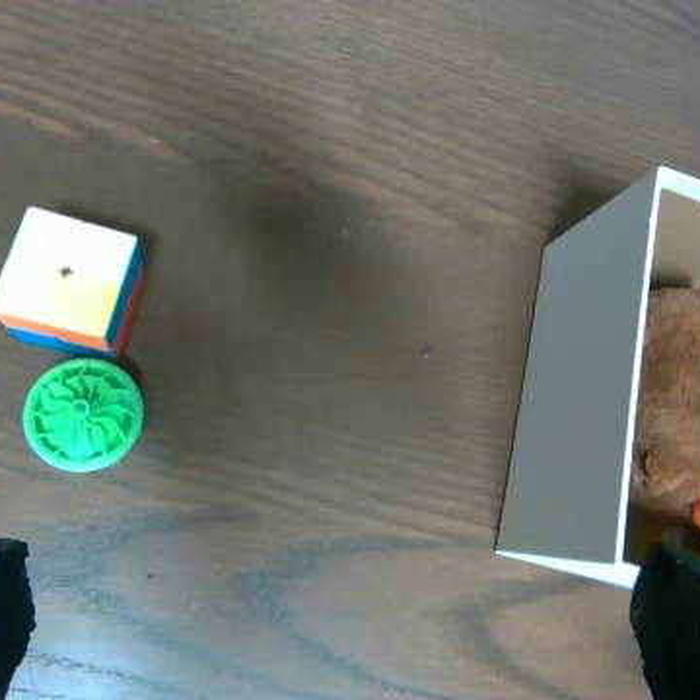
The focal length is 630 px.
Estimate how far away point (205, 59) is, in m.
0.371
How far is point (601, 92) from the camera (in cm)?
43.3
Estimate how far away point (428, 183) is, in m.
0.383
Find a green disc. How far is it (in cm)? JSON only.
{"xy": [82, 415], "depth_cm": 28.2}
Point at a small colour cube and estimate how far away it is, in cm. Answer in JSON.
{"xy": [67, 294], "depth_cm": 27.1}
